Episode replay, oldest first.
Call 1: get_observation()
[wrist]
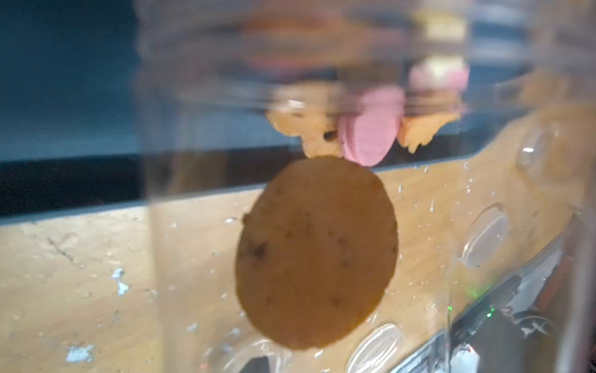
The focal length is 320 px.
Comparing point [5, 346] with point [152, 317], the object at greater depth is point [152, 317].
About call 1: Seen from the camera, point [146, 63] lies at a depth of 109 mm.
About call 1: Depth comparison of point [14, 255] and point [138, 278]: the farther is point [138, 278].
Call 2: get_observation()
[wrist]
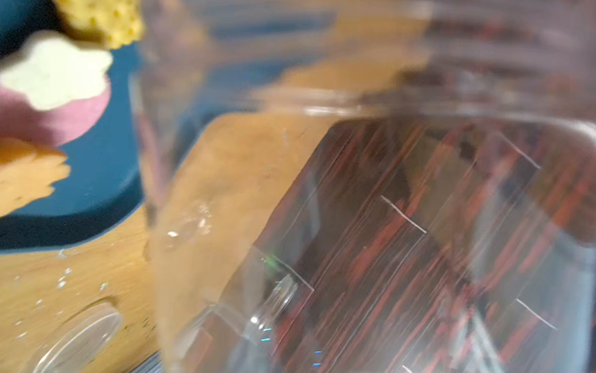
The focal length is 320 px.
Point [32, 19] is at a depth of 132 mm.
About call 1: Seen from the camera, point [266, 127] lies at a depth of 133 mm.
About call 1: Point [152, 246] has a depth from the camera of 144 mm.
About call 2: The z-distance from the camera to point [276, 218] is 142 mm.
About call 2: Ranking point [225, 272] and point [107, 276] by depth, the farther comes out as point [107, 276].
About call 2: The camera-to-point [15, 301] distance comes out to 222 mm.
